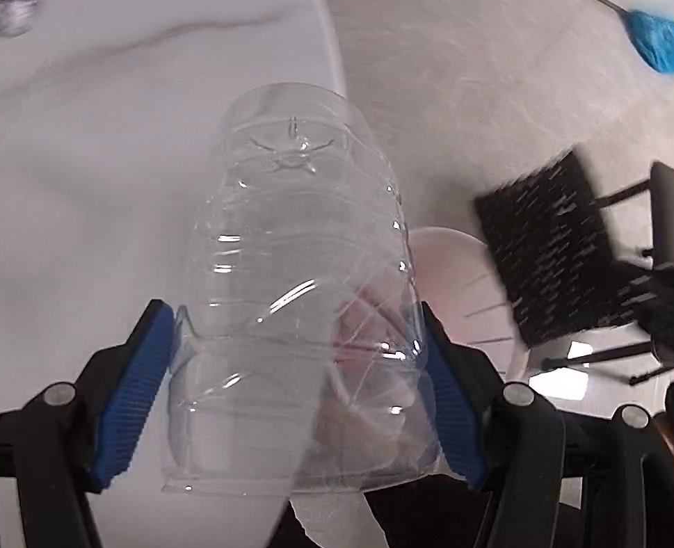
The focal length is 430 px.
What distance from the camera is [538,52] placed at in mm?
1297

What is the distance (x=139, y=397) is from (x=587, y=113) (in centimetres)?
164.9

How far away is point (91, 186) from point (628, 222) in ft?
5.073

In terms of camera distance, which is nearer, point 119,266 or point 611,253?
point 119,266

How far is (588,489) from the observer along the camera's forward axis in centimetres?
7.1

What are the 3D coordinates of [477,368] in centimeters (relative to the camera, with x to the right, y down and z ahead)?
(3.2, 2.2, 9.4)

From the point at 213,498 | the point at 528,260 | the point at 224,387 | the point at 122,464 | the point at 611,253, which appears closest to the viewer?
the point at 122,464

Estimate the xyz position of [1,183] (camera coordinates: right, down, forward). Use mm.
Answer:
(-208, -49, 203)

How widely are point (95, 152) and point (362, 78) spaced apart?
1.037 meters

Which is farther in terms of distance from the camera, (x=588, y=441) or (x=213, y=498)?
(x=213, y=498)

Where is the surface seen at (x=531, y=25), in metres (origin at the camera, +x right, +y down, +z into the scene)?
(0.780, -0.905, 1.322)

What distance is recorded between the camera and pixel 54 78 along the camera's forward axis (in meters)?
0.221

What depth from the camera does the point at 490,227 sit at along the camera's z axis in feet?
0.906

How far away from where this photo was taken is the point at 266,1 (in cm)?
26.1

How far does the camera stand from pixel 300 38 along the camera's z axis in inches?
10.22

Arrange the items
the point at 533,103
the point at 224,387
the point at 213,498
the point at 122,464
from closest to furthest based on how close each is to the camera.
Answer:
the point at 122,464 → the point at 224,387 → the point at 213,498 → the point at 533,103

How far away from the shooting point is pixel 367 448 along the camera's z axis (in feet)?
0.307

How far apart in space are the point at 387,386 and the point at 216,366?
4.0 centimetres

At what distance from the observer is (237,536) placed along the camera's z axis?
7.86 inches

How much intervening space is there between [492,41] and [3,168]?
148.4 cm

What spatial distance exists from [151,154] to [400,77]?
3.553ft

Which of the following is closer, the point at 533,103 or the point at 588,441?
the point at 588,441

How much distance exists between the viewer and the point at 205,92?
239mm
